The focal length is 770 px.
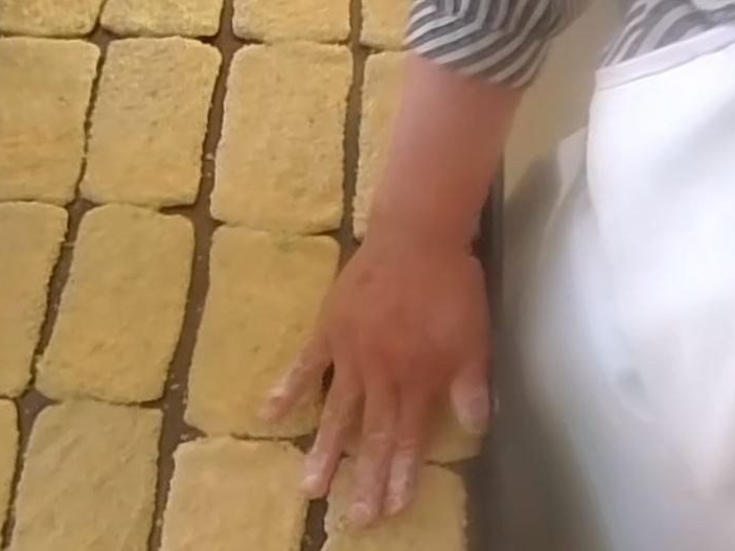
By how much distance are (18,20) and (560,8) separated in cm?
41.3

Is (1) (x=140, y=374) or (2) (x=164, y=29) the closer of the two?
(1) (x=140, y=374)

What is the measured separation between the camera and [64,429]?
1.602ft

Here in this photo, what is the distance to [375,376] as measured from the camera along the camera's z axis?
46.4cm

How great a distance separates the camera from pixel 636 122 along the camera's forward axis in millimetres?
306

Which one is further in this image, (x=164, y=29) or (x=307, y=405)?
(x=164, y=29)

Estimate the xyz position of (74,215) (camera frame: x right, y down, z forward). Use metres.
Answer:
(-0.212, -0.043, 0.543)

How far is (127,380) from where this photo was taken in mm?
501

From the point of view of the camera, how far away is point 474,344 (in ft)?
1.504

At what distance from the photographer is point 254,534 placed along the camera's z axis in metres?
0.467

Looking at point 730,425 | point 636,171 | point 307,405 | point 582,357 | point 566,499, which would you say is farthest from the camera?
point 566,499

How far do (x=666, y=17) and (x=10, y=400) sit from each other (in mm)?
438

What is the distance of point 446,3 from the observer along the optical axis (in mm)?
415

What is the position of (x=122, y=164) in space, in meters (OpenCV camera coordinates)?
(-0.180, -0.081, 0.558)

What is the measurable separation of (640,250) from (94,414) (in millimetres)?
352

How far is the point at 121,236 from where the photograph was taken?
53.5 centimetres

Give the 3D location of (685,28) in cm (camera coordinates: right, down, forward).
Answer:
(10.9, -8.5, 28.2)

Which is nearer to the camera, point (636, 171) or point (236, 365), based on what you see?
point (636, 171)

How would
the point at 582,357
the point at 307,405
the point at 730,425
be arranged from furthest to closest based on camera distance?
the point at 307,405 → the point at 582,357 → the point at 730,425

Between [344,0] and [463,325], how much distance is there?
29.3 centimetres

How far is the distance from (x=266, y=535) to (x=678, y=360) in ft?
0.914

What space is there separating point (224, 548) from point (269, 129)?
292 mm

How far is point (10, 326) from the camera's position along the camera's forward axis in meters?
0.510
